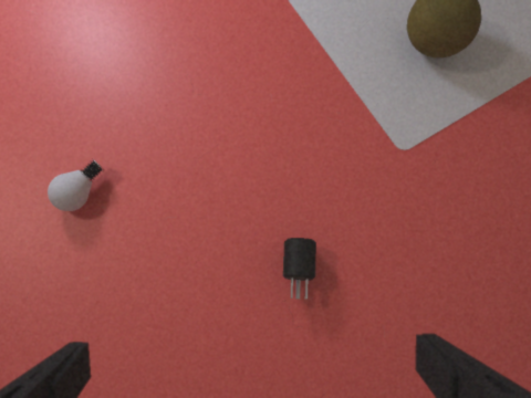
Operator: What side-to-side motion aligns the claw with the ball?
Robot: 0.176 metres right, approximately.
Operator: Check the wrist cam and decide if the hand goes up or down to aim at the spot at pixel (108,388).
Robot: Move down in the image.
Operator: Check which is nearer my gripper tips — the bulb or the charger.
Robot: It's the charger.
